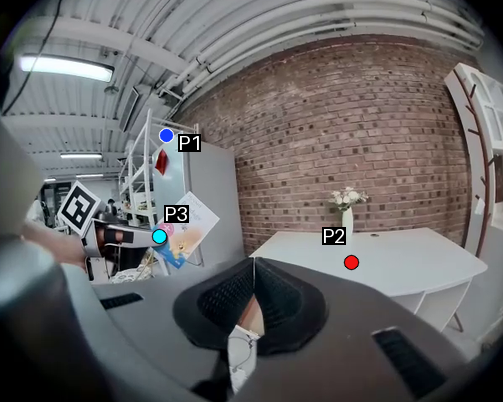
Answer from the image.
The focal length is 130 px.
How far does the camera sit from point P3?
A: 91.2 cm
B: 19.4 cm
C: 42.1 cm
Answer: B: 19.4 cm
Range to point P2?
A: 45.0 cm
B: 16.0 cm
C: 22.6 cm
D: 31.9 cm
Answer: A: 45.0 cm
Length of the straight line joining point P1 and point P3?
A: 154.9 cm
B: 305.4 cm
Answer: A: 154.9 cm
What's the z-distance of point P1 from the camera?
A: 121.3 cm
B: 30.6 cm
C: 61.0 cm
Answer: A: 121.3 cm
